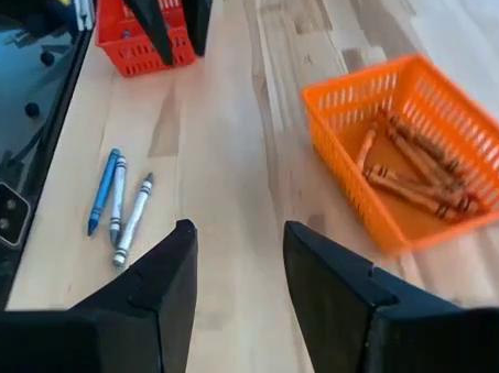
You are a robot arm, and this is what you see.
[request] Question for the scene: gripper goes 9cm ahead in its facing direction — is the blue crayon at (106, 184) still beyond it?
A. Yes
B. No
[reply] A.
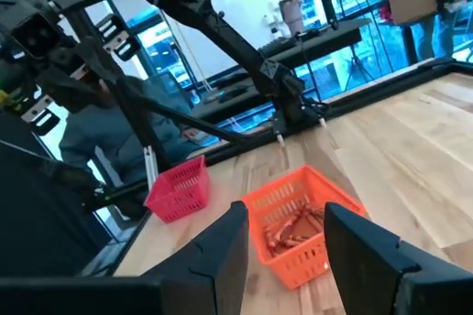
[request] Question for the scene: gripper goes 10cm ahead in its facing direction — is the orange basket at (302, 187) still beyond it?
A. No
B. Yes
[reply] B.
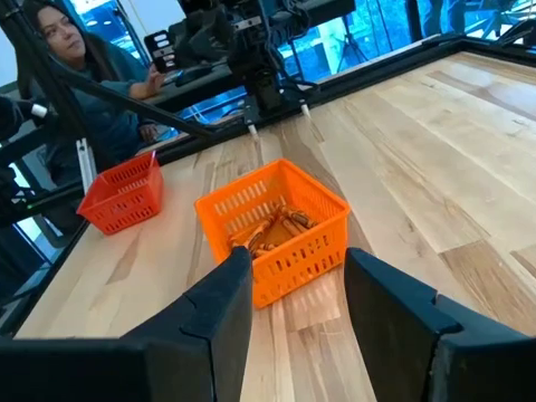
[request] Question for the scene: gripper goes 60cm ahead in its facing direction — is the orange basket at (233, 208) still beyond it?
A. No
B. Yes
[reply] A.
